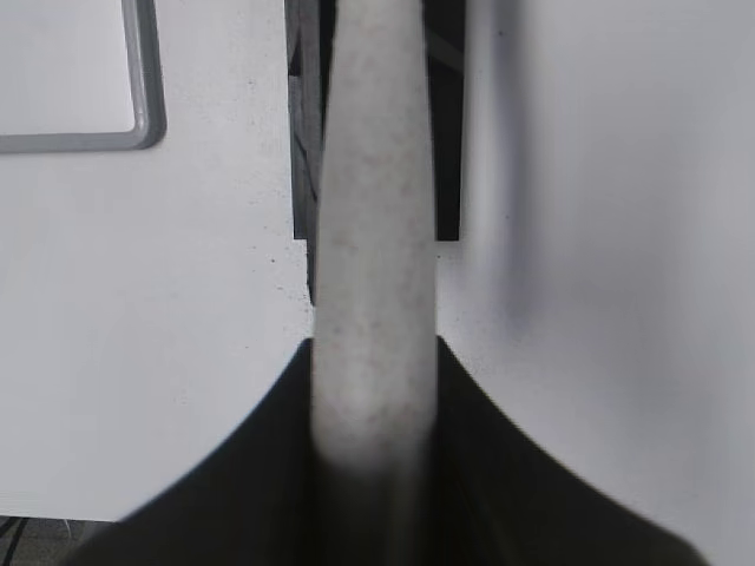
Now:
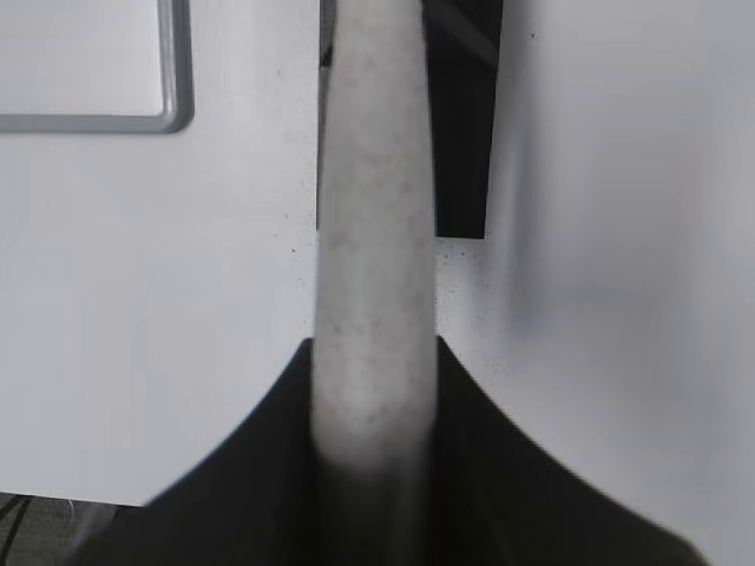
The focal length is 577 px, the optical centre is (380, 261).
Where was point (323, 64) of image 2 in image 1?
[292, 73]
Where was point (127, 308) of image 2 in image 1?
[108, 324]
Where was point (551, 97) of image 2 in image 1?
[518, 98]
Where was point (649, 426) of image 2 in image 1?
[631, 419]
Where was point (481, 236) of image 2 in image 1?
[456, 238]
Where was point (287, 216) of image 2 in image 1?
[263, 226]
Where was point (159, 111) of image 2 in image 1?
[131, 127]
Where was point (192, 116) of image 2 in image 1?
[165, 131]
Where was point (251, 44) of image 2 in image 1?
[221, 57]
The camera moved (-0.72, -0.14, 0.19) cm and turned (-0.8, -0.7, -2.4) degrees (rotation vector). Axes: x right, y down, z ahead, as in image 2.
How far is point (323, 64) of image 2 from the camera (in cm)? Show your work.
Match in image 1: (292, 73)
Lens distortion: small
Corrected for the turn = (292, 73) rotated by (0.8, 0.7, 2.4) degrees = (307, 61)
Disparity in x = 307 - 323 = -16 px
Pixels from centre = 307 - 380 = -73 px
Depth = (focal length × move right - pixels from centre × move ahead) / disparity = (577 × (-0.72) - (-73) × 0.19) / (-16) = (-415.44 - (-13.87)) / (-16) = -401.57 / (-16) = 25.1 cm
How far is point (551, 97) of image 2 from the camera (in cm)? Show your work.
Match in image 1: (518, 98)
Lens distortion: small
Corrected for the turn = (518, 98) rotated by (0.8, 0.7, 2.4) degrees = (533, 95)
Disparity in x = 533 - 551 = -18 px
Pixels from centre = 533 - 380 = 153 px
Depth = (focal length × move right - pixels from centre × move ahead) / disparity = (577 × (-0.72) - 153 × 0.19) / (-18) = (-415.44 - 29.07) / (-18) = -444.51 / (-18) = 24.7 cm
